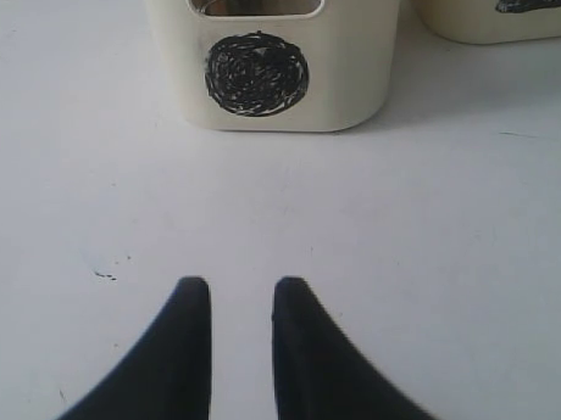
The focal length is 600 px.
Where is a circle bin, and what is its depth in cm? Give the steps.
Location: (301, 62)
Edge pixels: (148, 13), (398, 13)
Span in pixels = 398 - 148 = 250 px
Real span ≈ 15.9 cm
Depth = focal length * real span / span in pixels = 600 * 15.9 / 250 = 38.2 cm
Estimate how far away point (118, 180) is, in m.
0.421
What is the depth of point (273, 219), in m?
0.375
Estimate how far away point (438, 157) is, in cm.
40.6
